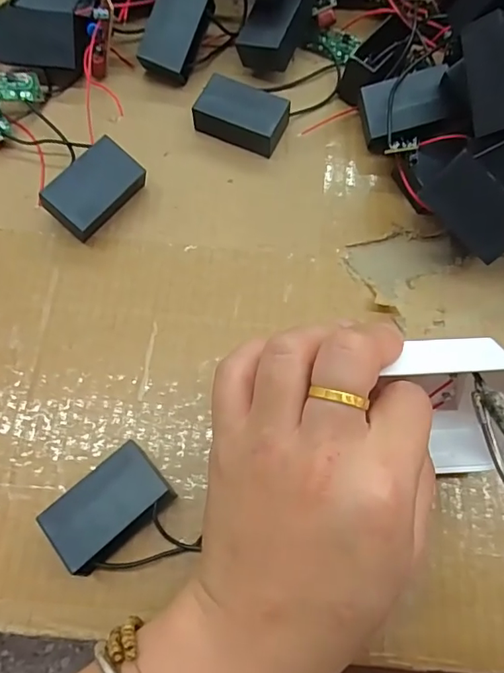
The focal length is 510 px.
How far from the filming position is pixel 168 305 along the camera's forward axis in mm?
255

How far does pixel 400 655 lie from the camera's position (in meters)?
0.202

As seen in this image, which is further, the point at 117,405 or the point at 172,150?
the point at 172,150

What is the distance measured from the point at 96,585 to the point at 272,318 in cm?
14.1

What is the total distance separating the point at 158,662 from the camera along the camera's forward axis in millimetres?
168

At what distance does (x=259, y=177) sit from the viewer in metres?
0.284

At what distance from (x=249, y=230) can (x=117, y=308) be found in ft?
0.263

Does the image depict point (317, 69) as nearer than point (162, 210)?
No

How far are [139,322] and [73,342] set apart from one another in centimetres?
3.3

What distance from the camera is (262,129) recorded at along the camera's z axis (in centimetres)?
27.5

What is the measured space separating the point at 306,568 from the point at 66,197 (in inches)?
7.90

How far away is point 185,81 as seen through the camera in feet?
1.010

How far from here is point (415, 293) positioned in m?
0.260

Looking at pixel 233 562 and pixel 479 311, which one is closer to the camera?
pixel 233 562

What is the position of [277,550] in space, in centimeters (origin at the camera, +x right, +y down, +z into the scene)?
(0.8, 6.7, 15.9)

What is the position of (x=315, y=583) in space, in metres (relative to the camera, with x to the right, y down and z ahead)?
(0.020, 0.076, 0.156)

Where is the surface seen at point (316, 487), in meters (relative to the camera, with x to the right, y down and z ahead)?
(0.019, 0.046, 0.153)

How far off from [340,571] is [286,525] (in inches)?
0.83

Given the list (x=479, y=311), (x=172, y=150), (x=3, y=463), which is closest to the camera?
(x=3, y=463)

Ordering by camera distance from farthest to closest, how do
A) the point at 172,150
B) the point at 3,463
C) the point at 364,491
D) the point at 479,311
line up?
the point at 172,150 > the point at 479,311 > the point at 3,463 > the point at 364,491

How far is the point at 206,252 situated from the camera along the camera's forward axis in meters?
0.266

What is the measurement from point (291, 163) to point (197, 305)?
0.330 feet

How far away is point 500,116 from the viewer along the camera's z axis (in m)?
0.227
